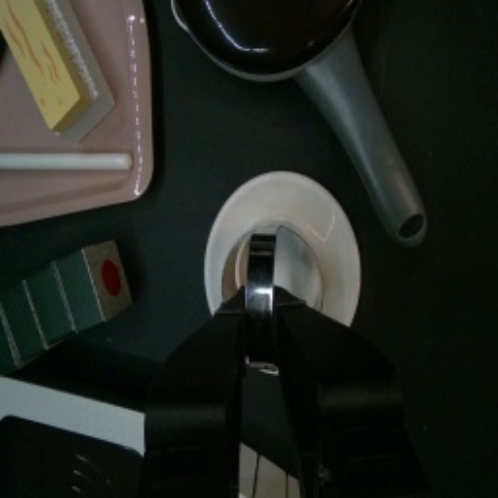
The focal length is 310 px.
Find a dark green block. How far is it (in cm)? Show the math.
Location: (55, 320)
Edge pixels: (36, 310), (62, 301)
Size in pixels = sqrt((62 - 36)**2 + (310 - 301)**2) = 28 px
Physical size ~ 1.8 cm
Depth = focal length * physical size / size in pixels = 310 * 1.8 / 28 = 19.9 cm
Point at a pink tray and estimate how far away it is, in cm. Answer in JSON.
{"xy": [117, 30], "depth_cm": 20.5}
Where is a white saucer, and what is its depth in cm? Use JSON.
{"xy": [294, 201], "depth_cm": 19.3}
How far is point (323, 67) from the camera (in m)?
0.166
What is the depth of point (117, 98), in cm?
21.1
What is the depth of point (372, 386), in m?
0.071
